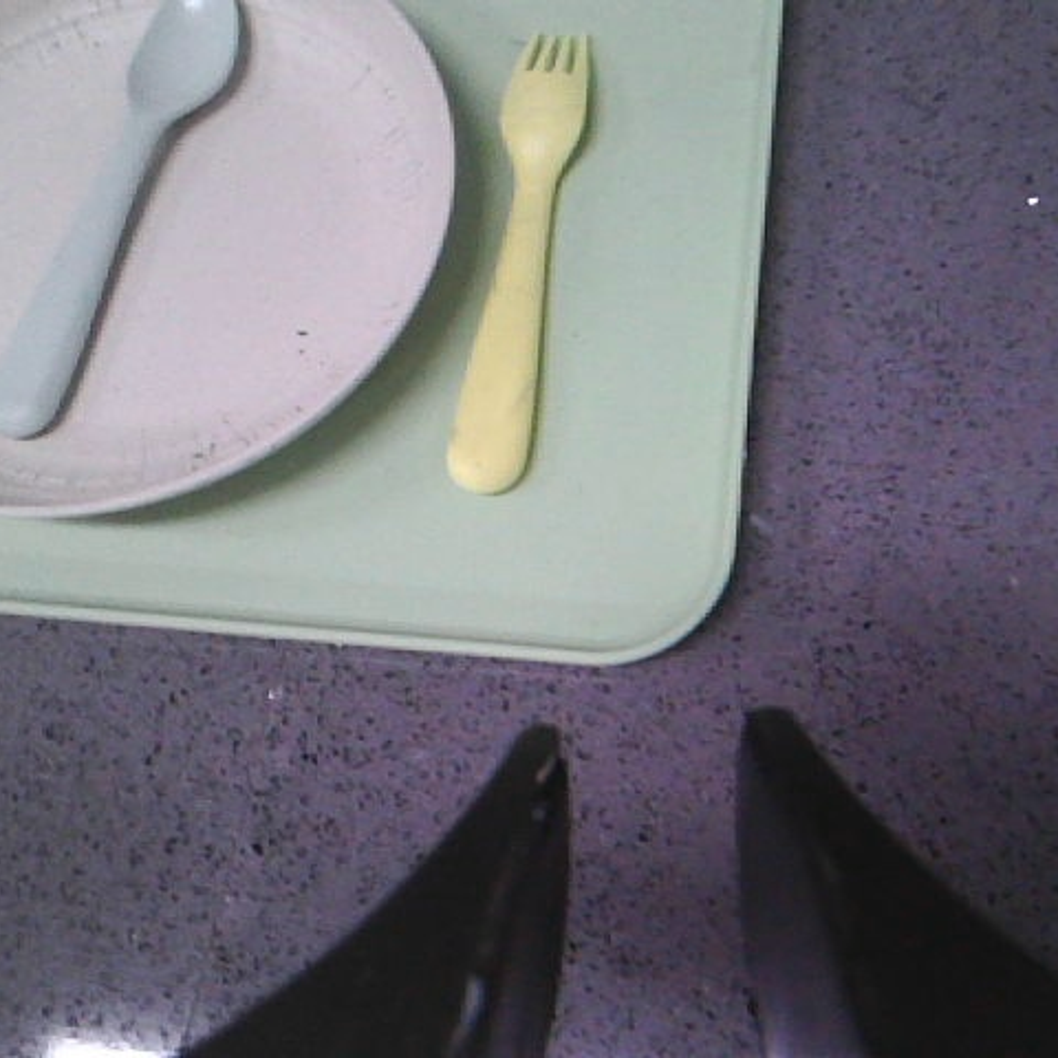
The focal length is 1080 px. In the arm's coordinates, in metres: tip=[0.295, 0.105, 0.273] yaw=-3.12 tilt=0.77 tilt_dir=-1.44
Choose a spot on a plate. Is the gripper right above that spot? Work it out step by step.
Plate: at (278, 265)
Where the gripper would land: (742, 894)
Offset right in the image ≈ -0.129 m
Offset up in the image ≈ 0.178 m
Image right, in the arm's axes = (cos(yaw), sin(yaw)) = (cos(-3.12), sin(-3.12)) = (-1.000, -0.022)
Image up, in the arm's axes = (-sin(yaw), cos(yaw)) = (0.022, -1.000)
Move = offset right × image right + offset up × image up = -0.129 × (-1.000, -0.022) + 0.178 × (0.022, -1.000) = (0.133, -0.175) m
Target = tip + move = (0.295, 0.105) + (0.133, -0.175) = (0.428, -0.070) m
Distance to move = √(0.133² + (-0.175)²) = 0.220 m
Lined up (within 0.02 m)? 0.220 ≥ 0.02, so no
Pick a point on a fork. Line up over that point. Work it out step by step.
Fork: at (547, 93)
Where the gripper would land: (742, 894)
Offset right in the image ≈ -0.049 m
Offset up in the image ≈ 0.233 m
Image right, in the arm's axes = (cos(yaw), sin(yaw)) = (cos(-3.12), sin(-3.12)) = (-1.000, -0.022)
Image up, in the arm's axes = (-sin(yaw), cos(yaw)) = (0.022, -1.000)
Move = offset right × image right + offset up × image up = -0.049 × (-1.000, -0.022) + 0.233 × (0.022, -1.000) = (0.054, -0.232) m
Target = tip + move = (0.295, 0.105) + (0.054, -0.232) = (0.349, -0.127) m
Distance to move = √(0.054² + (-0.232)²) = 0.238 m
Lined up to begin with (within 0.02 m)? 0.238 ≥ 0.02, so no
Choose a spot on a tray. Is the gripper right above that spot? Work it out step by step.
Tray: at (340, 541)
Where the gripper would land: (742, 894)
Offset right in the image ≈ -0.105 m
Offset up in the image ≈ 0.091 m
Image right, in the arm's axes = (cos(yaw), sin(yaw)) = (cos(-3.12), sin(-3.12)) = (-1.000, -0.022)
Image up, in the arm's axes = (-sin(yaw), cos(yaw)) = (0.022, -1.000)
Move = offset right × image right + offset up × image up = -0.105 × (-1.000, -0.022) + 0.091 × (0.022, -1.000) = (0.107, -0.089) m
Target = tip + move = (0.295, 0.105) + (0.107, -0.089) = (0.402, 0.016) m
Distance to move = √(0.107² + (-0.089)²) = 0.139 m
Lined up (within 0.02 m)? 0.139 ≥ 0.02, so no
